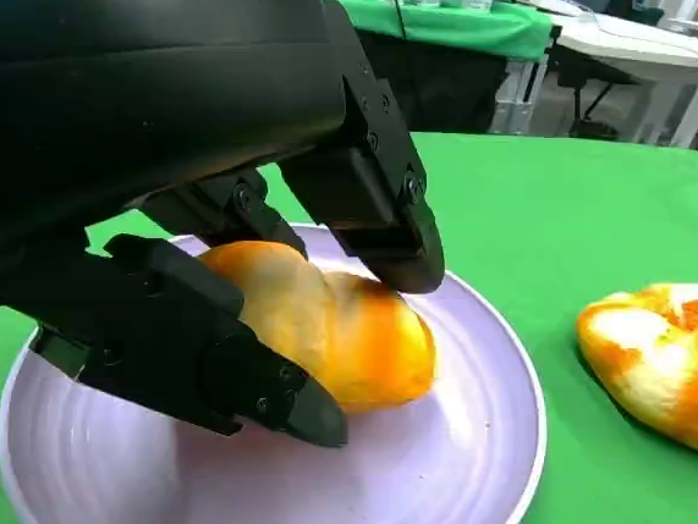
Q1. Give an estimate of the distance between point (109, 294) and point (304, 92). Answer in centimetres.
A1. Around 4.8 cm.

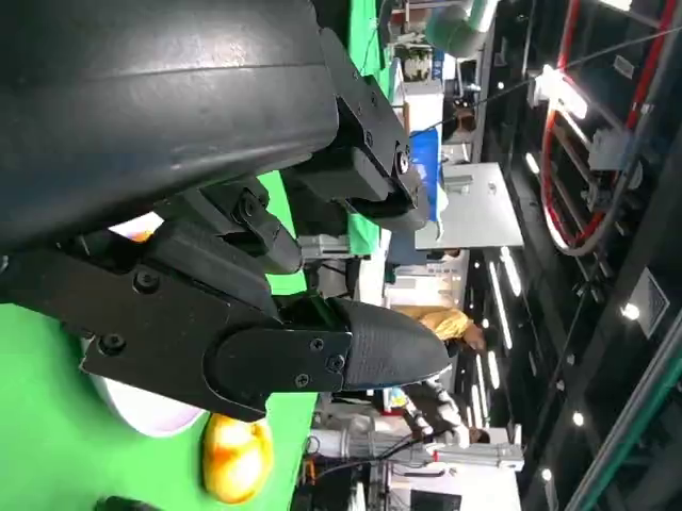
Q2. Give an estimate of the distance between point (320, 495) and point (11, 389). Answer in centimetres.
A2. Around 296.4 cm.

